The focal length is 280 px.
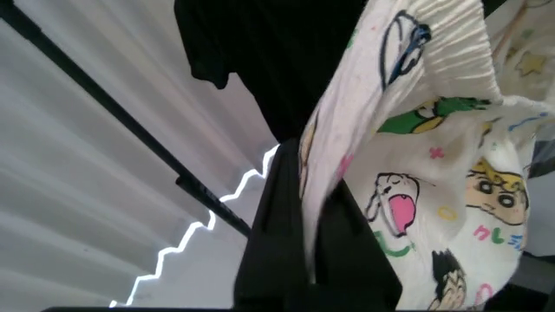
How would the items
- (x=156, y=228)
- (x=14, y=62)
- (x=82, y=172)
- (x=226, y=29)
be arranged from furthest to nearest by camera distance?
(x=156, y=228) > (x=82, y=172) > (x=14, y=62) > (x=226, y=29)

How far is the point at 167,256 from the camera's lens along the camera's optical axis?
1437 millimetres

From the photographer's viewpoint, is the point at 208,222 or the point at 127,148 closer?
the point at 127,148

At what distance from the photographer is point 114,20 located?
0.96m

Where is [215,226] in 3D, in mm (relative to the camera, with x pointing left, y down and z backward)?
(303, 351, -1432)

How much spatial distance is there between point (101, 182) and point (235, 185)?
2.081ft

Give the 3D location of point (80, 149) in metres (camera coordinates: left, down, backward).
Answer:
(0.748, -0.033, -1.070)

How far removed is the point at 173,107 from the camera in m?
1.20

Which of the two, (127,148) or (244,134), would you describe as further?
(244,134)

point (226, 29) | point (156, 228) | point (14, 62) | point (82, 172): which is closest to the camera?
point (226, 29)

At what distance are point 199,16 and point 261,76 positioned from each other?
178mm

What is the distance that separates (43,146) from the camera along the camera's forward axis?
3.262 feet

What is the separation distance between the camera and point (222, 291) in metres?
1.19

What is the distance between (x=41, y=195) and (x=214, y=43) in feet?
3.12

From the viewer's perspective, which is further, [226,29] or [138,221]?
[138,221]

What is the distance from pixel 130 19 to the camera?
98.6 cm

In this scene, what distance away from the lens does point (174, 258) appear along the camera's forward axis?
140.4 cm

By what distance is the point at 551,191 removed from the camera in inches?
34.50

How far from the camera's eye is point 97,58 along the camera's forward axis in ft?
3.23

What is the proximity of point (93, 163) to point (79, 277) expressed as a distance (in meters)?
0.54

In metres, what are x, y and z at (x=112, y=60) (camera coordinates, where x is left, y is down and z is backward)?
(0.590, -0.356, -1.010)

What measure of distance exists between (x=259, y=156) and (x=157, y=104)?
23.42 inches

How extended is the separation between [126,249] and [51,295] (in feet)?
1.05
